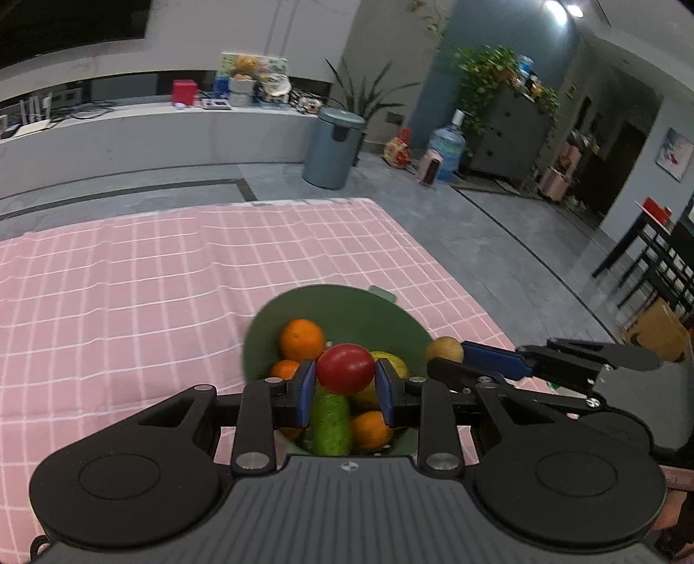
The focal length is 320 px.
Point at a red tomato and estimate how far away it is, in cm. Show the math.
Position in the image: (345, 368)
Endpoints: (345, 343), (345, 395)
Size in the image = 395 - 343 = 52 px
Actual size ≈ 2.3 cm
Depth = focal length · actual size / size in the image = 320 · 2.3 / 52 = 14.2 cm
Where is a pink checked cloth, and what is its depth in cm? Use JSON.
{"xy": [130, 295], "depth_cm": 33.5}
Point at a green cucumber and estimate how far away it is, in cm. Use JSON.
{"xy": [330, 423], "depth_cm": 23.3}
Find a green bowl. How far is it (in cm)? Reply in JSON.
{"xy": [342, 302], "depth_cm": 34.1}
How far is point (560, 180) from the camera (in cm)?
289.8
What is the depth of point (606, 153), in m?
3.35
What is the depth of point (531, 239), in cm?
200.3
